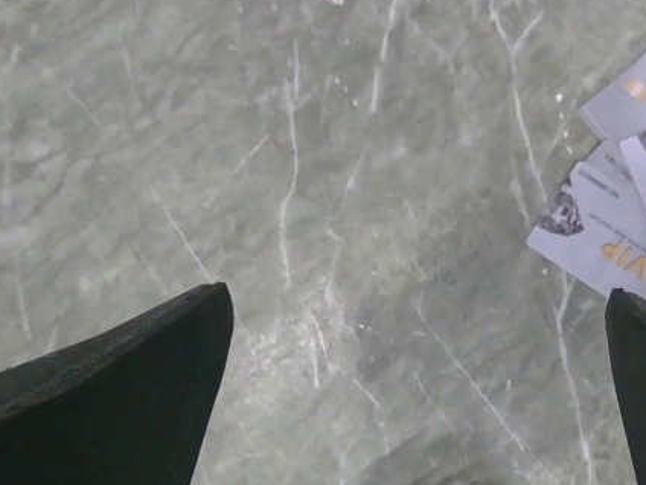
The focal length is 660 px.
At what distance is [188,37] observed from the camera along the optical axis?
0.377 metres

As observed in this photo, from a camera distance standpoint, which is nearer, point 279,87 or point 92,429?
point 92,429

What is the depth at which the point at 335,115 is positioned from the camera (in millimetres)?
361

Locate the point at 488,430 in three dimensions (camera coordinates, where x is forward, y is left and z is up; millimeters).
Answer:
(339, -87, -99)

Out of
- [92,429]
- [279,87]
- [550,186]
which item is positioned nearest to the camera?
[92,429]

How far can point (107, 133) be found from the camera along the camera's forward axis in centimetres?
38.1

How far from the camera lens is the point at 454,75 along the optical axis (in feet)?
1.156

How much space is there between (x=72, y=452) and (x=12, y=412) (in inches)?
0.51

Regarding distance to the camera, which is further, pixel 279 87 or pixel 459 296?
pixel 279 87

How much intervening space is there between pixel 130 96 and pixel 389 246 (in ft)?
0.536

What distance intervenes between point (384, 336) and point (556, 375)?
0.094 metres

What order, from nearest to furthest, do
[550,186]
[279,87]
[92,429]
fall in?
[92,429] → [550,186] → [279,87]

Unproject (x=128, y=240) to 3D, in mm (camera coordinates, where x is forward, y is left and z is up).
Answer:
(375, 101, 2)

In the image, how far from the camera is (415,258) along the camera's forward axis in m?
0.350

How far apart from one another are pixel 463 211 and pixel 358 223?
2.24 inches

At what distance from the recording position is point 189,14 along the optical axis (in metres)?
0.378

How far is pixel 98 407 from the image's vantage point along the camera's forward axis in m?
0.101

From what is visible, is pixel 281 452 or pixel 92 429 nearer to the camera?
pixel 92 429

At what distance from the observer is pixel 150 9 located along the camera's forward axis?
1.251ft

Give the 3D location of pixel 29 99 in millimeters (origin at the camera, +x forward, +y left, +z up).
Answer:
(389, 156, 78)

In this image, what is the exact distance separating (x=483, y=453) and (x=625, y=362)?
0.232 metres

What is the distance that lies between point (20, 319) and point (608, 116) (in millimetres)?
332

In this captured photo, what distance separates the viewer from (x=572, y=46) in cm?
34.3
